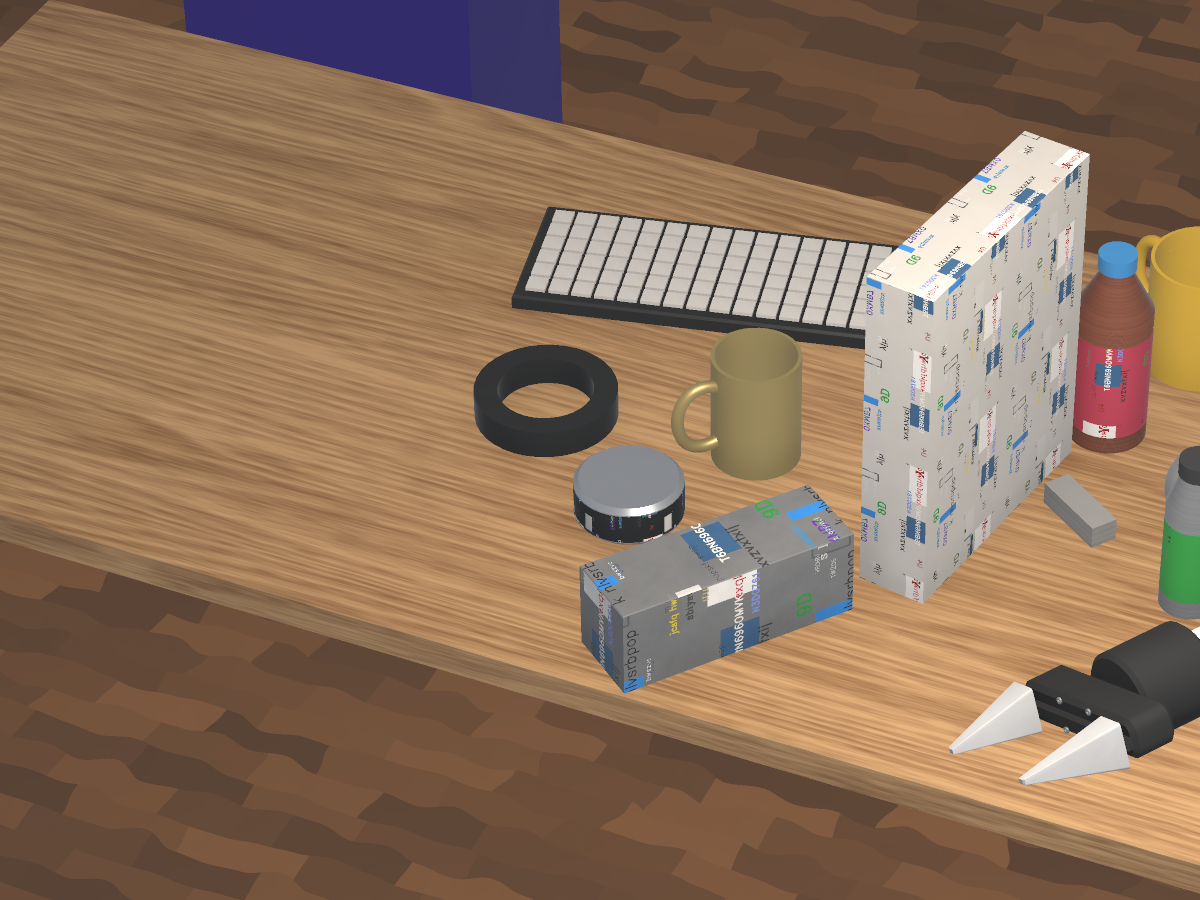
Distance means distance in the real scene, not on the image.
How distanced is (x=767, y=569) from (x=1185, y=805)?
34.7cm

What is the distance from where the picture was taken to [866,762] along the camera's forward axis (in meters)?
3.052

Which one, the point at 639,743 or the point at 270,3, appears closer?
the point at 639,743

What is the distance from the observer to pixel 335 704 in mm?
4193

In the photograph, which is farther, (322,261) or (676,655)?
(322,261)

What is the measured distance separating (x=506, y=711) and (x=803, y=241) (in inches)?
32.47

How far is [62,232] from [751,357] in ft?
2.081

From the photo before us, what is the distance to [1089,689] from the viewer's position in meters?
2.898

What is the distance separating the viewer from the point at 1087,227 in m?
4.796

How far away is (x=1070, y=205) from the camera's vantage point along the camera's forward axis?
315.5cm

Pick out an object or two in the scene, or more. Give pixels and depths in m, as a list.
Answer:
- box (971,364): 3.106 m

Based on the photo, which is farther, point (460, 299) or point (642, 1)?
point (642, 1)

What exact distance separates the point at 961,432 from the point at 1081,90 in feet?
6.376

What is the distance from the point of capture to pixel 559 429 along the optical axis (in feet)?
10.895

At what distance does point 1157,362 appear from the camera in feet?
11.113

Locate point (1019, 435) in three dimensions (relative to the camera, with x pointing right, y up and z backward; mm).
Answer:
(315, 11, -3227)

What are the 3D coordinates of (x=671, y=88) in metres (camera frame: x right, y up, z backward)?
(0.084, 0.423, -5.031)

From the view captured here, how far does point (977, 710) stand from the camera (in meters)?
3.093
